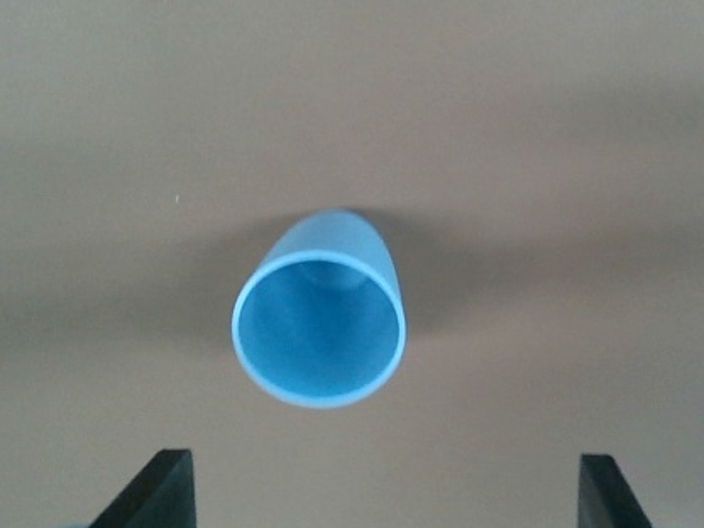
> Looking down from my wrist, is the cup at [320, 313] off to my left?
Yes.
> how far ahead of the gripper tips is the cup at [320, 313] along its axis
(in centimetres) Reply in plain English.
Looking down the gripper's axis, the fingertips are behind the cup at [320, 313] by 21.6cm.
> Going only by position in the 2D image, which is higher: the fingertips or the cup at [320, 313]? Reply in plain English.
The cup at [320, 313] is higher in the 2D image.
